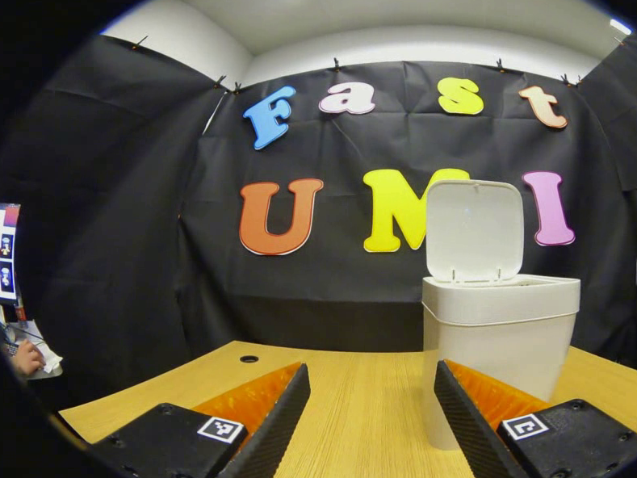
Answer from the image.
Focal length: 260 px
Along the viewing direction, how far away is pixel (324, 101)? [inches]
Looks like 34.8in.

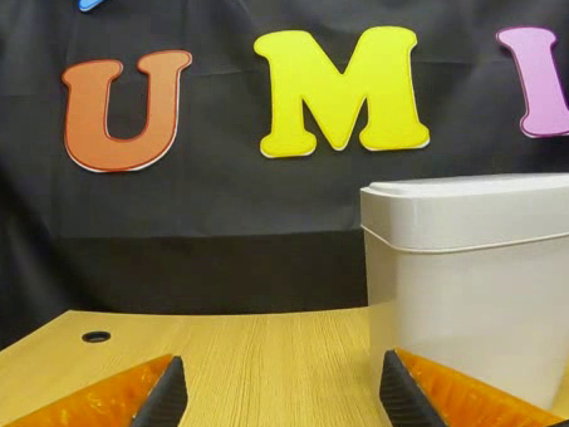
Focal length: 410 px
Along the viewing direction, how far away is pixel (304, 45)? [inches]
Looks like 29.4in.

